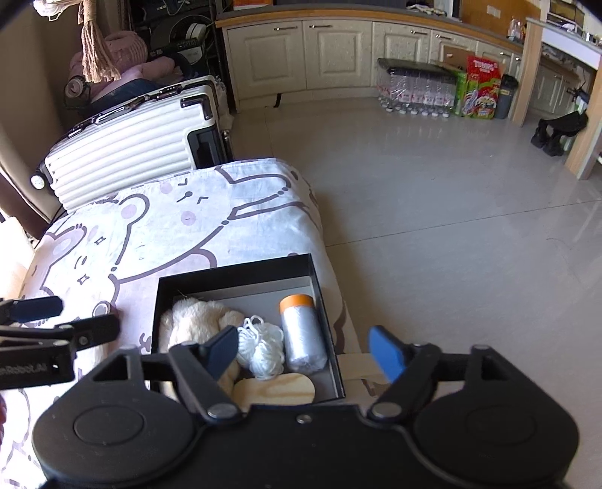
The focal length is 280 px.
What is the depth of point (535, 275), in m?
0.57
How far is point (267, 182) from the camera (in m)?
0.55
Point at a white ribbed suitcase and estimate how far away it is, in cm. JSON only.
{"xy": [127, 147], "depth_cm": 50.5}
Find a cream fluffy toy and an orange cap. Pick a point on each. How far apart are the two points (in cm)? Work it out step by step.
Cream fluffy toy: at (196, 320), depth ≈ 28.8 cm
Orange cap: at (296, 301), depth ≈ 33.1 cm
Gap across the image ≈ 11.1 cm
Depth gap = 33.1 - 28.8 = 4.3 cm
Total distance = sqrt(gap across the image^2 + depth gap^2) = sqrt(11.1^2 + 4.3^2) = 11.9 cm
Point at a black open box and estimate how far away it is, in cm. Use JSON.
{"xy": [233, 276], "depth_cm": 34.9}
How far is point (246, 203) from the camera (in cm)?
51.1
